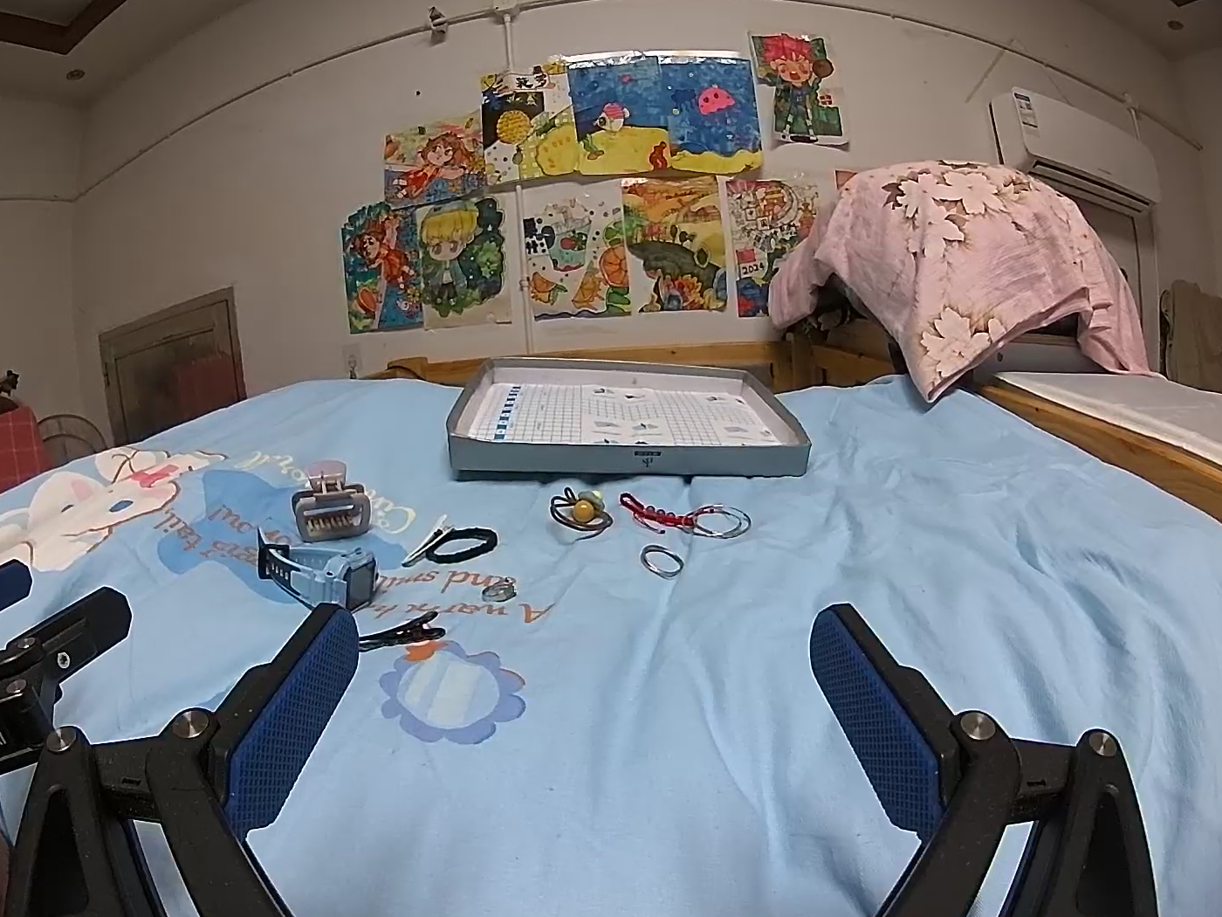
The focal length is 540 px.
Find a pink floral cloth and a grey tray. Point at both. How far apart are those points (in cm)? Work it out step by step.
Pink floral cloth: at (965, 258), depth: about 52.2 cm
Grey tray: at (470, 451), depth: about 48.5 cm
Difference across the image: about 64.3 cm
Depth difference = 52.2 - 48.5 = 3.7 cm
Straight-line distance = sqrt(difference across the image^2 + depth difference^2) = sqrt(64.3^2 + 3.7^2) = 64.4 cm
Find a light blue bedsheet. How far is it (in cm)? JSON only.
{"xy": [626, 803], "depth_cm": 15.6}
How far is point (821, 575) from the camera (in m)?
0.291
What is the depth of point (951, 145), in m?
1.101
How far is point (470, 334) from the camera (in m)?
1.432
